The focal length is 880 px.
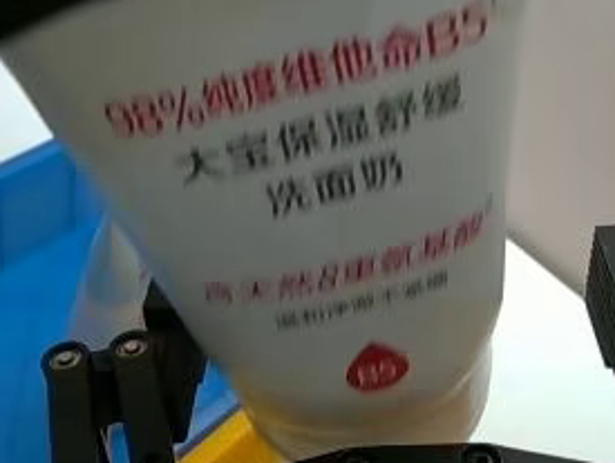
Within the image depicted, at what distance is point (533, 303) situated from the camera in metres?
0.543

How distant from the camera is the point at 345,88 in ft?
0.298

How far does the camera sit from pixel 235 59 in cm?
8.6

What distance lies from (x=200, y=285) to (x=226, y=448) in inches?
10.82

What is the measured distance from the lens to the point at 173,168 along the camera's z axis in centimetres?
9.7

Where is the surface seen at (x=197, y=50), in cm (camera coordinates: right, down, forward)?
(-1.0, -1.7, 8.4)

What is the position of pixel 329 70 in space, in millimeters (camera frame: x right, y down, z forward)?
(2, -16, 89)

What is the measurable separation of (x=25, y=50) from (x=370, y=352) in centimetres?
6.9

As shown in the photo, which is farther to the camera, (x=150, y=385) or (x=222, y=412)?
(x=222, y=412)

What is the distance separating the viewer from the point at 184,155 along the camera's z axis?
0.313ft

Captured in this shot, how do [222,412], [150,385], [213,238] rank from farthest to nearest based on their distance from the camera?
[222,412], [150,385], [213,238]

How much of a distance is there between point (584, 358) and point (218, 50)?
0.482m

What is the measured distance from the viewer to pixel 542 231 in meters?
0.572

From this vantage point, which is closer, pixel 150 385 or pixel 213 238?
pixel 213 238

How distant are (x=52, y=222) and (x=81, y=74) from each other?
1.392 feet

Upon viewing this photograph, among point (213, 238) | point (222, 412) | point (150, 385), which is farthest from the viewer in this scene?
point (222, 412)

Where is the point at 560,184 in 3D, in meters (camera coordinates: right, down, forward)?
(0.159, -0.030, 0.544)

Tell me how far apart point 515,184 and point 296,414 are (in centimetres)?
45.1

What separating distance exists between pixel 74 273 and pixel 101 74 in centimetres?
42.0

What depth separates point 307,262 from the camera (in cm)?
11.3

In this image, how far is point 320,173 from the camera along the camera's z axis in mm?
100

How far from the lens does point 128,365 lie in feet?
0.464
